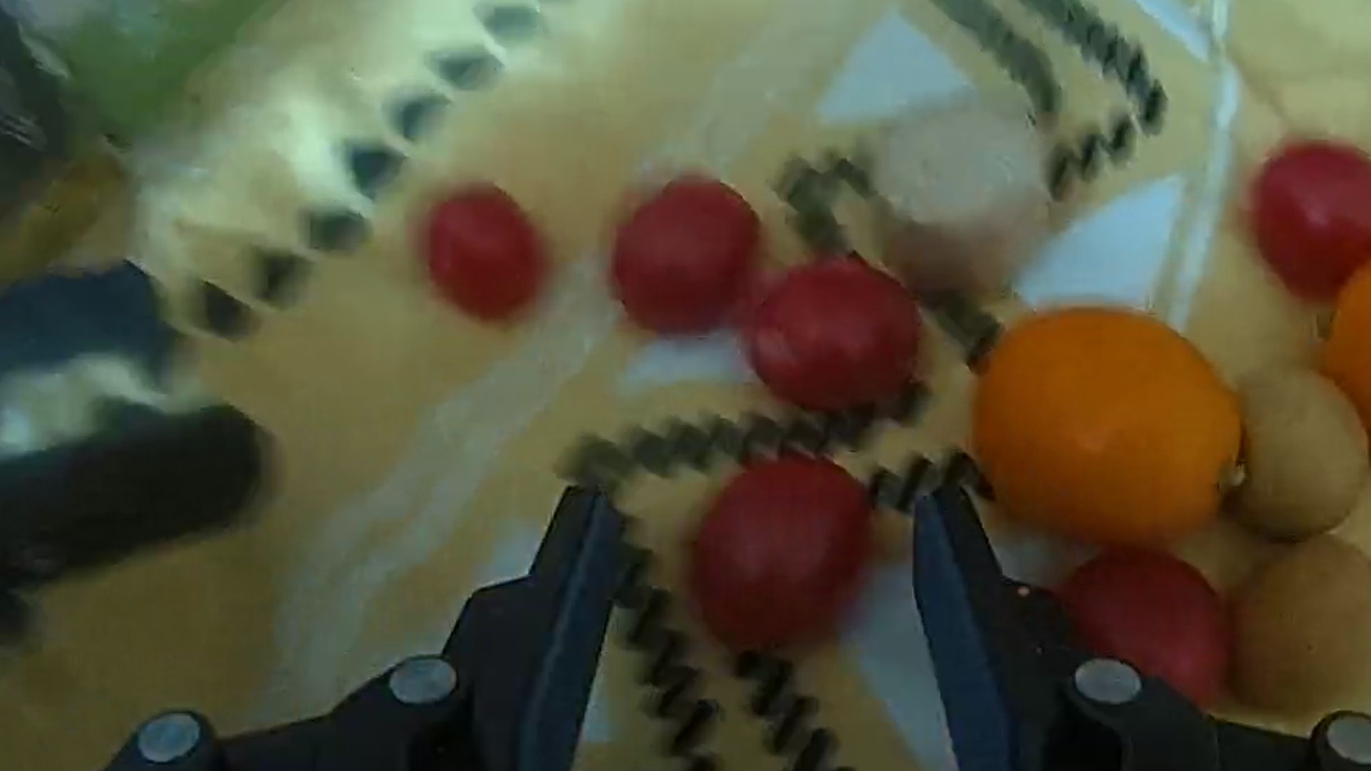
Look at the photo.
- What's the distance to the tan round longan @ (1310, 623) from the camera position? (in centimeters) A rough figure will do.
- about 9 cm
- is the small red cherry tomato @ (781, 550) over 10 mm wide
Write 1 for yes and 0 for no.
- 1
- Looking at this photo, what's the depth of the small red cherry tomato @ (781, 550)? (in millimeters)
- about 113 mm
